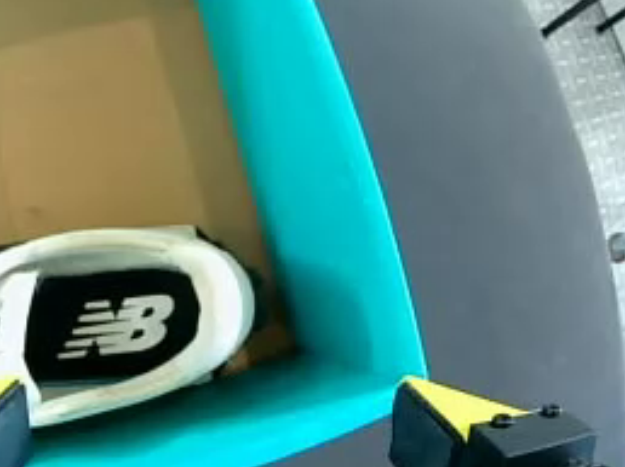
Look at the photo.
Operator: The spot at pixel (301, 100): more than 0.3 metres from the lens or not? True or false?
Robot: false
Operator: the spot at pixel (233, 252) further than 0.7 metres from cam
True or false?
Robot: false
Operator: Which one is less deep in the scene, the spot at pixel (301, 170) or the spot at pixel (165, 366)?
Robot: the spot at pixel (165, 366)
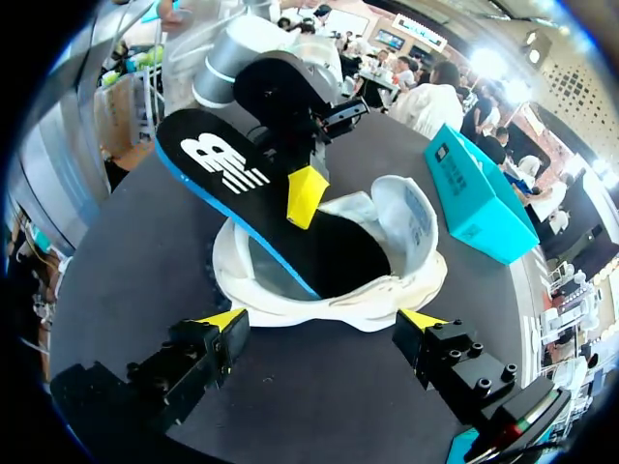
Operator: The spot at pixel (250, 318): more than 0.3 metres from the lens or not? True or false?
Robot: false
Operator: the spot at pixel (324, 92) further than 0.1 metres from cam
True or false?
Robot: true
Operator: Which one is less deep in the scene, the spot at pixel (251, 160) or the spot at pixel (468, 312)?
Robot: the spot at pixel (251, 160)
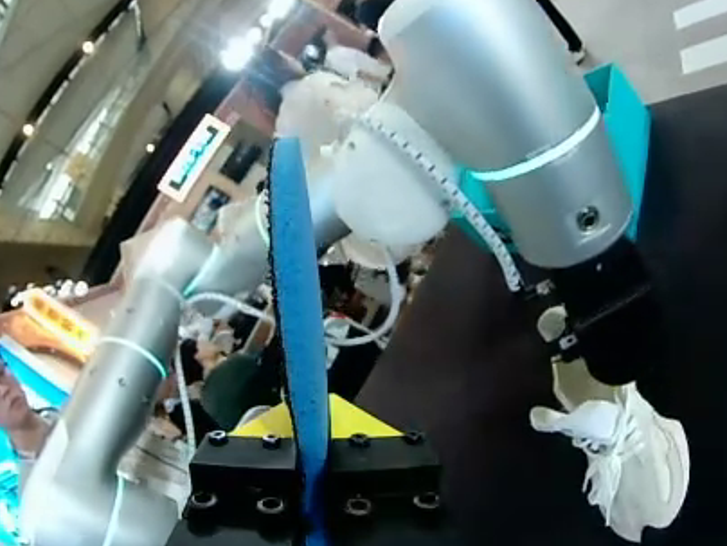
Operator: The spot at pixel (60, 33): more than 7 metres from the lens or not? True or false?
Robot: false
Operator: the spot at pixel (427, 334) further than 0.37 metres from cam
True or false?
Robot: true
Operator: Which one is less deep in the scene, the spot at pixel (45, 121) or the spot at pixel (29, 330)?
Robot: the spot at pixel (29, 330)
